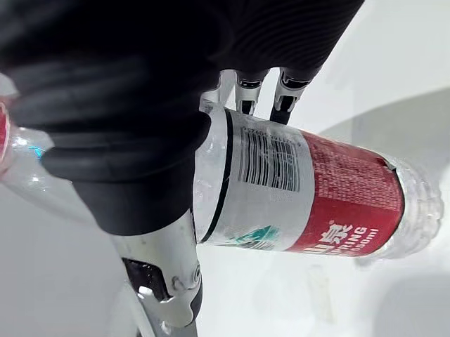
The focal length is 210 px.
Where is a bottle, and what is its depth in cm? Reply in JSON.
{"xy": [278, 187], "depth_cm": 9.5}
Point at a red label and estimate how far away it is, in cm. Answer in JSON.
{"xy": [356, 210], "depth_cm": 11.0}
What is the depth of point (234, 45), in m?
0.065
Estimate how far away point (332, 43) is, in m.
0.083
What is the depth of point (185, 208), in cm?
7.9
